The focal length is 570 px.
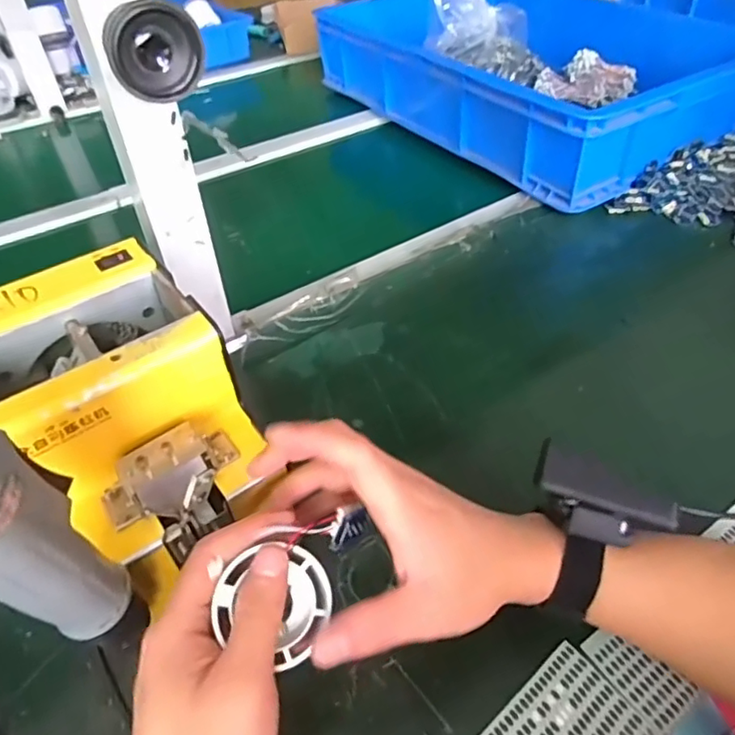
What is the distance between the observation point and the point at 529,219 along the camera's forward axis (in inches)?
24.92

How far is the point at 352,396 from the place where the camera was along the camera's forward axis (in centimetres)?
47.6

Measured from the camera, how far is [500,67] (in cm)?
82.3

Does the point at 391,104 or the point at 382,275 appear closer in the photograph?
the point at 382,275

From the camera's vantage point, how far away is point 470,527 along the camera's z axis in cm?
29.7

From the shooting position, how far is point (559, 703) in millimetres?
314

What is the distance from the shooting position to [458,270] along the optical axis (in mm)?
585

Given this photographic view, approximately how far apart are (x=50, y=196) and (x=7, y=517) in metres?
1.073

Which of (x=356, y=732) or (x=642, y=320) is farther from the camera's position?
(x=642, y=320)

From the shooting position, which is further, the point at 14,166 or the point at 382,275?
the point at 14,166

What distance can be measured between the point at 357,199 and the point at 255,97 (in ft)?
1.700

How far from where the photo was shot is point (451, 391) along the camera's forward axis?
47.7 centimetres

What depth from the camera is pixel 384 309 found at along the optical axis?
54.5cm

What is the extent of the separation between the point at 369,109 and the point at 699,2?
78.3 centimetres

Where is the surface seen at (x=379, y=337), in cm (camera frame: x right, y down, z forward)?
(1.2, -2.9, 52.6)

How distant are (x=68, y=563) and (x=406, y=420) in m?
0.271

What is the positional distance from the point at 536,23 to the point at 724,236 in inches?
23.93

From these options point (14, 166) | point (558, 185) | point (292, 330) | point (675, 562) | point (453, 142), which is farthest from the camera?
point (14, 166)

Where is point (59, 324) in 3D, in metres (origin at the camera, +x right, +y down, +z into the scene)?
(-0.187, -0.027, 0.351)

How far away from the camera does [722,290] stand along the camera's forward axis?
0.550 m

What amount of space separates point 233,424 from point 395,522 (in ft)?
0.424

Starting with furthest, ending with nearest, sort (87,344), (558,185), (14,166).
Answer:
(14,166) → (558,185) → (87,344)

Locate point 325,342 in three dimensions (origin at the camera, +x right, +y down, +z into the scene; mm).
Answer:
(-38, -24, 521)
